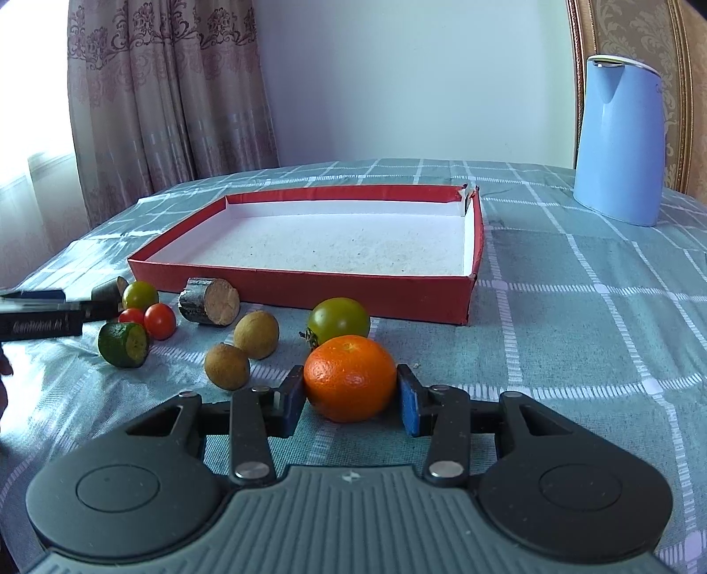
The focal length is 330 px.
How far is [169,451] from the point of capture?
0.187 ft

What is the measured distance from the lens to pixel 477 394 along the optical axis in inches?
6.01

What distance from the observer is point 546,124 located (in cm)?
80.6

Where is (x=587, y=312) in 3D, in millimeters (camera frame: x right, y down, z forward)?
(167, 13, 189)

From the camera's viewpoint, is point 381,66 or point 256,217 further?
point 381,66

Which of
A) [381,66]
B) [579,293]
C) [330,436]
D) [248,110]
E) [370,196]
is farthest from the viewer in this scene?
[248,110]

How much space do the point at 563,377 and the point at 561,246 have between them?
0.176 m

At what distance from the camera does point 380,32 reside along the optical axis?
0.891 m

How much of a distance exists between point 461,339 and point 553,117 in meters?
1.004

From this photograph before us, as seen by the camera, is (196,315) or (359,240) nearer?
(196,315)

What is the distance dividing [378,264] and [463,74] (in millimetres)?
969

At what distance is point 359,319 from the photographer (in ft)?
0.594

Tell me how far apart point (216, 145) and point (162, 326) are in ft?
3.606

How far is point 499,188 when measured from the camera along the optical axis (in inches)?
17.04

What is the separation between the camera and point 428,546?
38 millimetres

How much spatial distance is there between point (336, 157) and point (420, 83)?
0.466 m

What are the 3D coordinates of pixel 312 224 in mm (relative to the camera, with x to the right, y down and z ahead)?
(-42, -78, 364)

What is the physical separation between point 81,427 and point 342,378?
0.576 feet

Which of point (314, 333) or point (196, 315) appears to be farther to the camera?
point (196, 315)

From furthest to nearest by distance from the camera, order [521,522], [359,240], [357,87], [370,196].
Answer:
[357,87]
[370,196]
[359,240]
[521,522]

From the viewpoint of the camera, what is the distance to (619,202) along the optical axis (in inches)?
12.46

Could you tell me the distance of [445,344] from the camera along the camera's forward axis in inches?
7.43

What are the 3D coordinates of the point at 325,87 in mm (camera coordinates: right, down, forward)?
(-96, -812, 1112)
